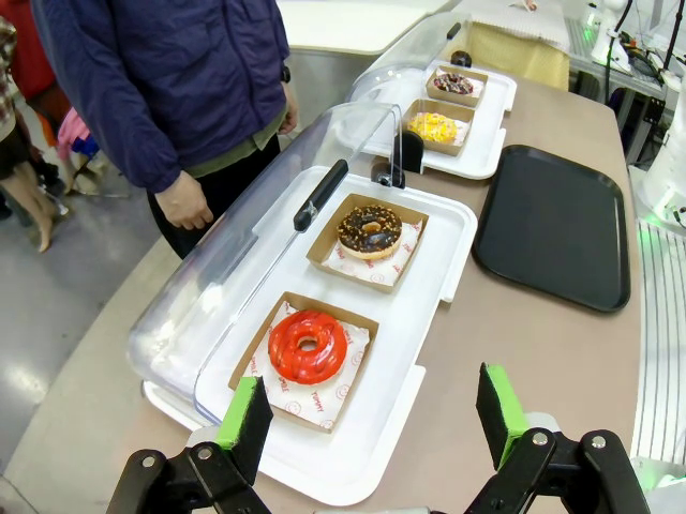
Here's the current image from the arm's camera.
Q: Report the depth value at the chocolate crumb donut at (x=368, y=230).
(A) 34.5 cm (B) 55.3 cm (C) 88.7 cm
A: (B)
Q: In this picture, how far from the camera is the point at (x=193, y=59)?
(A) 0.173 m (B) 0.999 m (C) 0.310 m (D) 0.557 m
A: (D)
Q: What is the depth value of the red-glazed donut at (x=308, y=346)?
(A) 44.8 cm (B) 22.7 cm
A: (A)
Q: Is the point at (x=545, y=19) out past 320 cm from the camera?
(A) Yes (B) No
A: (B)
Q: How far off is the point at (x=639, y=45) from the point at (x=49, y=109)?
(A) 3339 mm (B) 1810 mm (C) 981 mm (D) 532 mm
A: (A)
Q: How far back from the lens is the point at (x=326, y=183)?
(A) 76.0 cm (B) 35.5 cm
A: (B)
